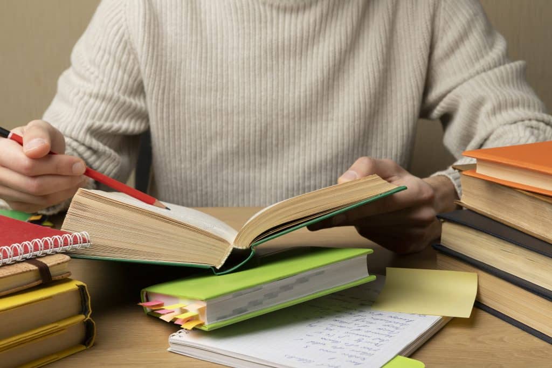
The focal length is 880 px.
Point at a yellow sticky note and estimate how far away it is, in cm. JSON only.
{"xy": [428, 292], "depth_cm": 70.1}
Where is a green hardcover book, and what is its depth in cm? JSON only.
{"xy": [202, 230], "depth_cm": 65.7}
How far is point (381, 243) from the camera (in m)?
0.815
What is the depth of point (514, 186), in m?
0.662
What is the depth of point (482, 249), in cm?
69.9
